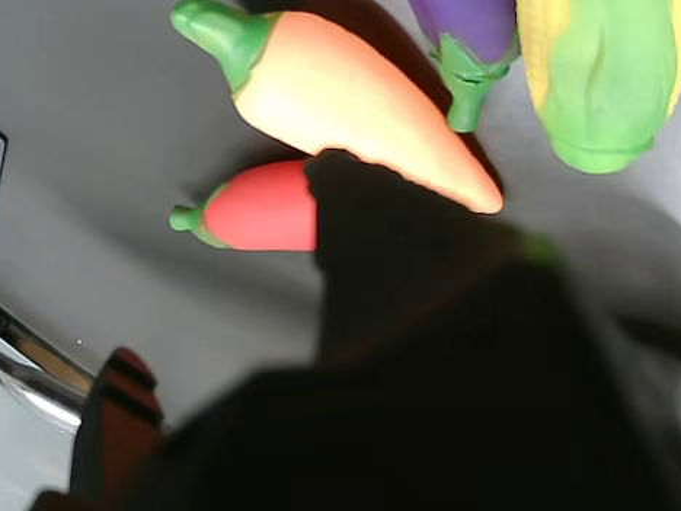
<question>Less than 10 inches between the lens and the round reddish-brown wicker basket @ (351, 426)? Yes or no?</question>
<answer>I'd need a view that shows the round reddish-brown wicker basket, and this one doesn't.</answer>
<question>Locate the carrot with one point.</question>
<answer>(357, 104)</answer>
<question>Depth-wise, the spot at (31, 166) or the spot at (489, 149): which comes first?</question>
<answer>The spot at (489, 149).</answer>
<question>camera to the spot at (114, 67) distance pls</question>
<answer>10.6 inches.</answer>
